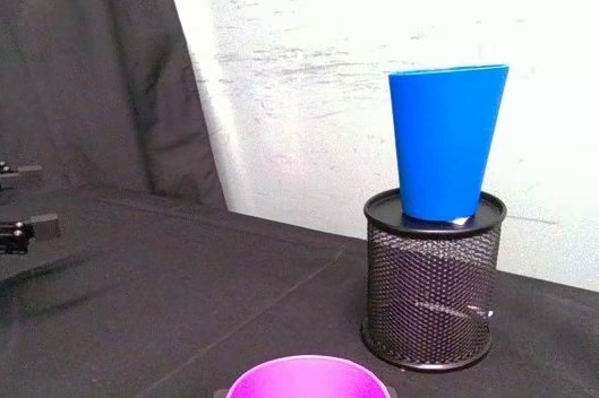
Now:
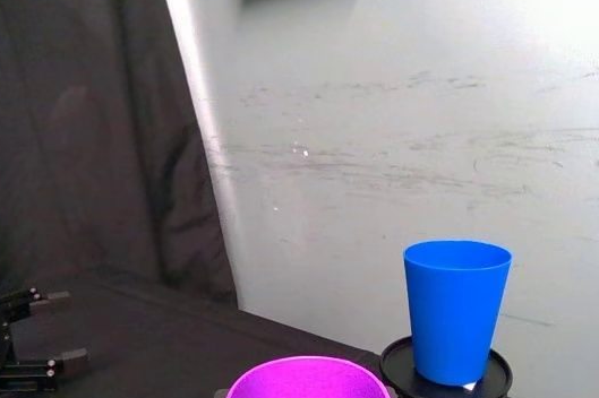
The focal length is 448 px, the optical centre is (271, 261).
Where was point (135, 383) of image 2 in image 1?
[118, 272]
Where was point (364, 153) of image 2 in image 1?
[361, 49]
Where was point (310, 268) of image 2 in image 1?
[307, 183]
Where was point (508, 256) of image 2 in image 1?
[507, 67]
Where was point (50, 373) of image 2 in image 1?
[17, 233]
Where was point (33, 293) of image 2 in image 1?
[2, 166]
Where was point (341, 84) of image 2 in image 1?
out of view
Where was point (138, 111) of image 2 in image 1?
[121, 14]
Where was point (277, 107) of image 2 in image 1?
[270, 6]
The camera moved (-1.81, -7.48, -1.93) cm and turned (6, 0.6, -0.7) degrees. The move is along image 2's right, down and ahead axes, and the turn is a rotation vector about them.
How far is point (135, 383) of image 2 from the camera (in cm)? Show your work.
In image 1: (118, 272)
Lens distortion: small
With the camera's turn undone = (118, 272) rotated by (-6, -0.6, 0.7) degrees = (111, 317)
Disparity in y = 317 - 383 = -66 px
Pixels from centre = 317 - 261 = 56 px
Depth = (focal length * move down - pixels from centre * move ahead) / disparity = (448 * (-7.48) - 56 * (-1.93)) / (-66) = (-3351.04 - (-108.08)) / (-66) = -3242.96 / (-66) = 49.1 cm
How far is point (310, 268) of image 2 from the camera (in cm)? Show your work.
In image 1: (307, 183)
Lens distortion: small
With the camera's turn undone = (307, 183) rotated by (-6, -0.6, 0.7) degrees = (303, 231)
Disparity in y = 231 - 268 = -37 px
Pixels from centre = 231 - 261 = -30 px
Depth = (focal length * move down - pixels from centre * move ahead) / disparity = (448 * (-7.48) - (-30) * (-1.93)) / (-37) = (-3351.04 - 57.9) / (-37) = -3408.94 / (-37) = 92.1 cm
